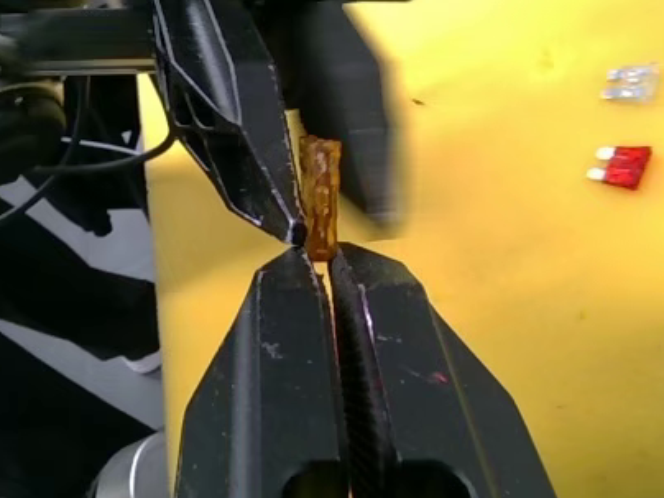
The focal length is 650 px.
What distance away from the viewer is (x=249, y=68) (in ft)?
0.36

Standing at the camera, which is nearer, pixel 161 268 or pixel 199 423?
pixel 199 423

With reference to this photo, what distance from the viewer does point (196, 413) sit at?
6.6 cm

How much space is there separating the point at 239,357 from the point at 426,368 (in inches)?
0.78

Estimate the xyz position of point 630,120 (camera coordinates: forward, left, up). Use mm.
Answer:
(263, -118, 51)

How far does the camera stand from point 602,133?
0.27m

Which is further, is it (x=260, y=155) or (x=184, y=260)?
(x=184, y=260)

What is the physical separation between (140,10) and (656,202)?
7.70 inches

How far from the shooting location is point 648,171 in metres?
0.25

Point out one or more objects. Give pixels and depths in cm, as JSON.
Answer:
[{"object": "small amber fuse", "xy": [319, 201], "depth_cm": 10.1}, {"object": "red fuse", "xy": [623, 166], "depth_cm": 25.0}]

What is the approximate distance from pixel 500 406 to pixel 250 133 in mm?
56

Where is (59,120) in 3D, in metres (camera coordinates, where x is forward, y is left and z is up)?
(0.288, 0.129, 0.061)

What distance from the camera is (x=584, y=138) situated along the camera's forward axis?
267mm

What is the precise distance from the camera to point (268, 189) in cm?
9.7

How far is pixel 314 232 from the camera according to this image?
0.10 meters

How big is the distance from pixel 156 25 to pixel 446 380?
98 millimetres

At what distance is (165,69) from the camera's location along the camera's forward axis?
0.13 metres

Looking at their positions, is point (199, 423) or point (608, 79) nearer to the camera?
point (199, 423)
